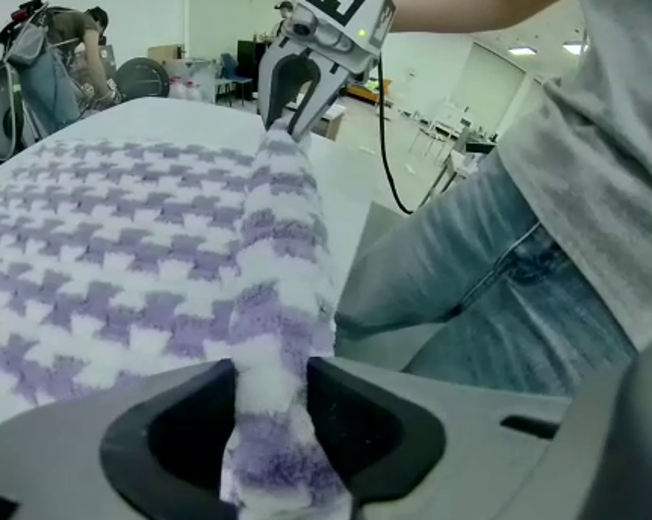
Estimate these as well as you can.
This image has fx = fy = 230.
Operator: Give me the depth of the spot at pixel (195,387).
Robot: 69 millimeters
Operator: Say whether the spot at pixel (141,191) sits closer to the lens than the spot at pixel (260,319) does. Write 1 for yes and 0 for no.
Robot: 0
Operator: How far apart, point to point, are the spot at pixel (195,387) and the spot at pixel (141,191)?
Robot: 219 millimeters
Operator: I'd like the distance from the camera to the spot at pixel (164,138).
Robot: 261 millimeters
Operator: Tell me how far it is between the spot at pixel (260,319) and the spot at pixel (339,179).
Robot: 260 millimeters
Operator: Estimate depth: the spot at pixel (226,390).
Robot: 88 millimeters
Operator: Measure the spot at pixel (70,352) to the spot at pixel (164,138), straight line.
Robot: 317 millimeters
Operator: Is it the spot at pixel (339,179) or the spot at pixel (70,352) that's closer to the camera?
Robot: the spot at pixel (70,352)
